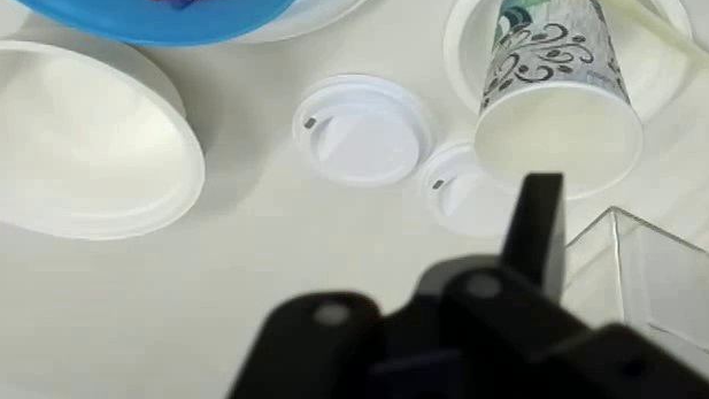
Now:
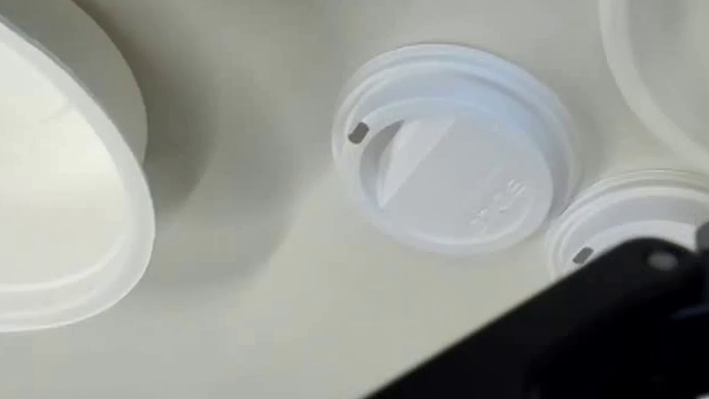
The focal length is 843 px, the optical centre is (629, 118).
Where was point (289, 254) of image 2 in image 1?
[262, 192]
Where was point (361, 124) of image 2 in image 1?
[311, 118]
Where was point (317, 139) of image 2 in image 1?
[283, 126]
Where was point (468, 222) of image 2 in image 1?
[373, 169]
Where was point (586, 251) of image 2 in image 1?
[439, 182]
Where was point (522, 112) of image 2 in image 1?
[401, 109]
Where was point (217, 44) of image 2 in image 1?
[227, 77]
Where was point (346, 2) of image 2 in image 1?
[302, 55]
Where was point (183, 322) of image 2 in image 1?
[191, 237]
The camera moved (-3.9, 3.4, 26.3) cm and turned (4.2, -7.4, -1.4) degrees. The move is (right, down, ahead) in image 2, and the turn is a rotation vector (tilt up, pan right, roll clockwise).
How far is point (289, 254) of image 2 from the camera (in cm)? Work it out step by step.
In image 1: (262, 192)
Lens distortion: small
Without the rotation = (262, 192) rotated by (-4.2, 7.4, 1.4) degrees = (380, 243)
Parallax in x = 380 - 289 = 91 px
Pixels from centre = 380 - 629 = -249 px
Depth = (focal length · move right - pixels from centre · move ahead) / parallax = (843 · (-3.9) - (-249) · 26.3) / 91 = (-3287.7 - (-6548.7)) / 91 = 3261 / 91 = 35.8 cm
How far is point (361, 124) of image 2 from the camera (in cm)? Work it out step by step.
In image 1: (311, 118)
Lens distortion: small
Without the rotation = (311, 118) rotated by (-4.2, 7.4, 1.4) degrees = (429, 173)
Parallax in x = 429 - 361 = 68 px
Pixels from centre = 429 - 629 = -200 px
Depth = (focal length · move right - pixels from centre · move ahead) / parallax = (843 · (-3.9) - (-200) · 26.3) / 68 = (-3287.7 - (-5260)) / 68 = 1972.3 / 68 = 29.0 cm
